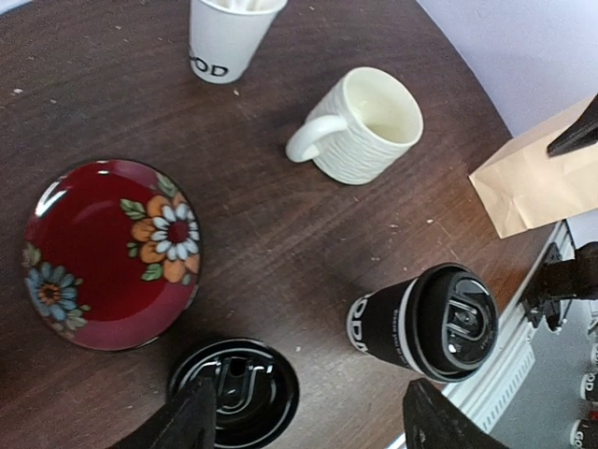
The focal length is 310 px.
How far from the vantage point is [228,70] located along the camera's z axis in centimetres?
28.6

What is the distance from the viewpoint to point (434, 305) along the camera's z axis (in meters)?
0.192

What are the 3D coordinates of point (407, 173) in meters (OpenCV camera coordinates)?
(0.126, -0.075, 0.376)

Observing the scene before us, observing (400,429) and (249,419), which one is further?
(400,429)

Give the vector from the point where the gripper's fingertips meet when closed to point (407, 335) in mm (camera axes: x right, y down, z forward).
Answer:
(66, 15, 102)

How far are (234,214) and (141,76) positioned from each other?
0.185 m

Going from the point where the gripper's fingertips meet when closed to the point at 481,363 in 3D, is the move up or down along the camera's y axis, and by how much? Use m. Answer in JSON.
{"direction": "down", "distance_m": 0.039}

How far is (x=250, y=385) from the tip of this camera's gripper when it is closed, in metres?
0.127

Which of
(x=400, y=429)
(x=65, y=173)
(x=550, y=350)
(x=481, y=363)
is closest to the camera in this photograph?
(x=481, y=363)

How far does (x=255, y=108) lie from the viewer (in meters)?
0.315

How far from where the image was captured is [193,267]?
238 mm

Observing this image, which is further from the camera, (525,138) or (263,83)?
(525,138)

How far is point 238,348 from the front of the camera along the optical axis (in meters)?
0.185

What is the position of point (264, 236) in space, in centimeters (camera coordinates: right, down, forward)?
(-3.9, 0.2, 28.7)

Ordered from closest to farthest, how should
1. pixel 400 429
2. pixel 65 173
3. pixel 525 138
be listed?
1. pixel 65 173
2. pixel 400 429
3. pixel 525 138

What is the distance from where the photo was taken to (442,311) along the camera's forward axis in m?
0.185

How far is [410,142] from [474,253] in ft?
0.702

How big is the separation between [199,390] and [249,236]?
20.4 cm

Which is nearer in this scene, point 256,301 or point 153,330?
point 153,330

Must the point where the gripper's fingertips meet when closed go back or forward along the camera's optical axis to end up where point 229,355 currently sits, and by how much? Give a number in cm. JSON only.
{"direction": "forward", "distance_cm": 9.7}

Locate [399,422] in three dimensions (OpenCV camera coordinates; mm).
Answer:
(100, 206, 292)

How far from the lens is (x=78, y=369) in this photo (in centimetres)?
19.4

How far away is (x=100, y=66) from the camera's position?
25.6cm

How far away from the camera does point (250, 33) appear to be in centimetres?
23.8

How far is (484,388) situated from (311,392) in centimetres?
26.0

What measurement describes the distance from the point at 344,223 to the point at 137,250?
0.656 ft

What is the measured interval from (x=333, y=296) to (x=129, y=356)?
0.193 m
